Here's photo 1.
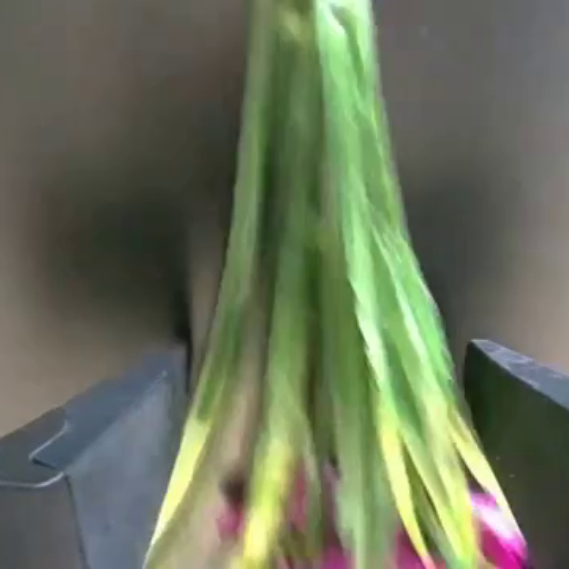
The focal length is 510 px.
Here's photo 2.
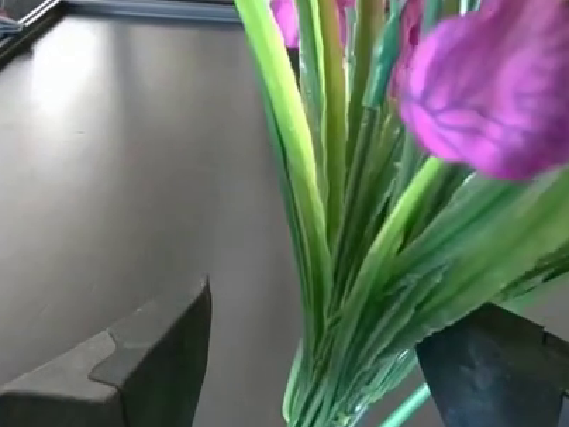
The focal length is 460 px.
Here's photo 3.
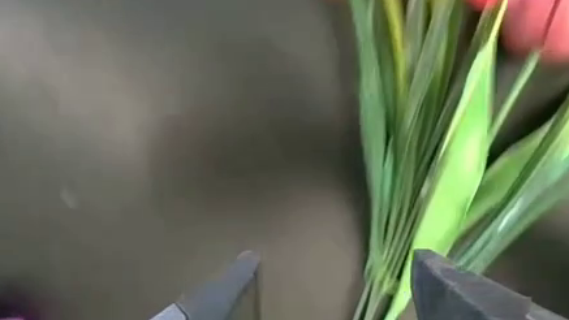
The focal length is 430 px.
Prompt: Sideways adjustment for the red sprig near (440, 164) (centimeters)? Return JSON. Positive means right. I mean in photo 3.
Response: {"right_cm": 4.2}

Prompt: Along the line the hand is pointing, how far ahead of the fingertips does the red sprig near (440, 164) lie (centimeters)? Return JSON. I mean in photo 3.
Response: {"answer_cm": 6.3}

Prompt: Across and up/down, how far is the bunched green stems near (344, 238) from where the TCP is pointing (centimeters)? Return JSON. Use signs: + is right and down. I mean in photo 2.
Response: {"right_cm": 0.4, "down_cm": -2.1}

